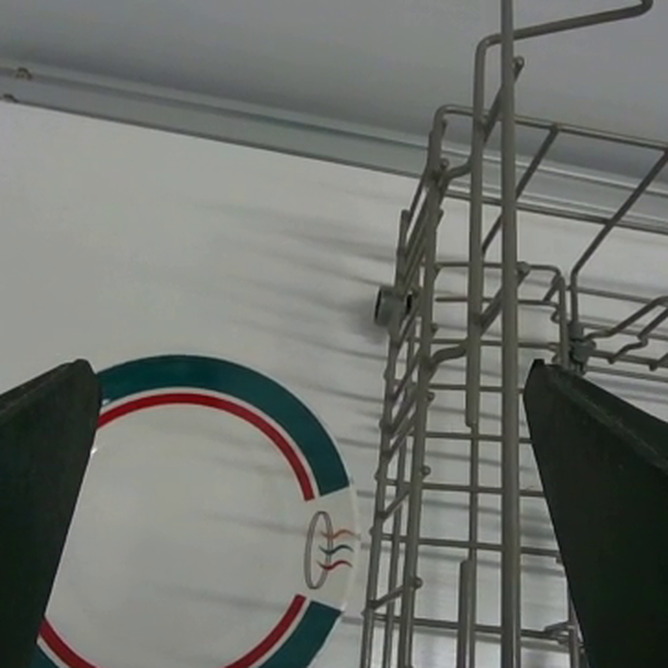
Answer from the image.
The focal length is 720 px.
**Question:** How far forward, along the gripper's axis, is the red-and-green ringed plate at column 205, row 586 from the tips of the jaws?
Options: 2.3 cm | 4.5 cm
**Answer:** 4.5 cm

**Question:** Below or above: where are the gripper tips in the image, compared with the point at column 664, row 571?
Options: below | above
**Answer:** above

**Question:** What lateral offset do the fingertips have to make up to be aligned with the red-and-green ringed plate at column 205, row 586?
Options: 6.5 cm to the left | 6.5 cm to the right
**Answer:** 6.5 cm to the left

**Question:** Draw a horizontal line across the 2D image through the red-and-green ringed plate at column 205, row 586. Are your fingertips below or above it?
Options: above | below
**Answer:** above

